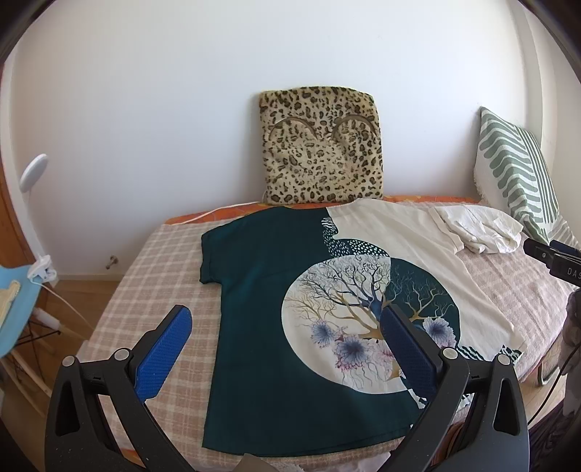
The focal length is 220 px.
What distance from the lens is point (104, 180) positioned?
0.665 metres

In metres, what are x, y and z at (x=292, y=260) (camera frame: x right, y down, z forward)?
(0.011, 0.037, 0.427)

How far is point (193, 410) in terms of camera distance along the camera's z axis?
0.648ft

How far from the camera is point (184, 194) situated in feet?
2.371

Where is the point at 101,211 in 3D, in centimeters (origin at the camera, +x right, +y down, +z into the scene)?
(-82.1, -12.9, 73.3)

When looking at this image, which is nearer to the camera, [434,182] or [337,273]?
[337,273]

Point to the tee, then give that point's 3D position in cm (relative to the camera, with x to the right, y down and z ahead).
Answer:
(268, 308), at (-2.8, 10.3, 33.2)

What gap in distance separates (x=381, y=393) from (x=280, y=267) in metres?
0.276

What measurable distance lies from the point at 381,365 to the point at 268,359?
0.145 metres

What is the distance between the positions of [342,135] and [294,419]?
66.7 centimetres

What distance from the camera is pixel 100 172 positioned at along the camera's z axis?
644 millimetres

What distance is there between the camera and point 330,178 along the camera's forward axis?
63.4cm

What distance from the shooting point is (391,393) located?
0.197 metres

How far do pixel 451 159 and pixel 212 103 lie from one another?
0.918 m

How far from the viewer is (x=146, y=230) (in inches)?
31.07

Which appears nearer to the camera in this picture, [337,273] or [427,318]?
[427,318]

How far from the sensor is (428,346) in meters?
0.065

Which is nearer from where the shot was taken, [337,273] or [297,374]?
[297,374]
